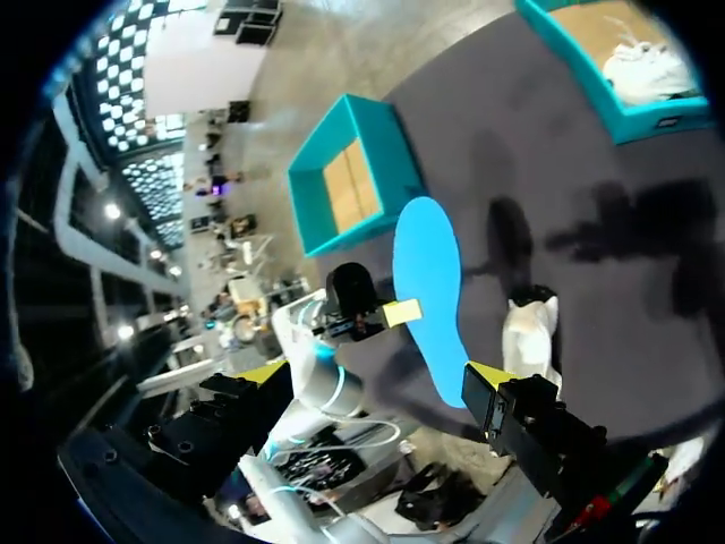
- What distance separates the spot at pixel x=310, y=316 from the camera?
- 398 millimetres
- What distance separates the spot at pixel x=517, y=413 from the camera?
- 62 millimetres
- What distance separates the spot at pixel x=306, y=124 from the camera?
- 2202 millimetres
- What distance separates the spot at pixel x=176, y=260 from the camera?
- 4611 millimetres
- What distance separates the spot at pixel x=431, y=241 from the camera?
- 240 millimetres
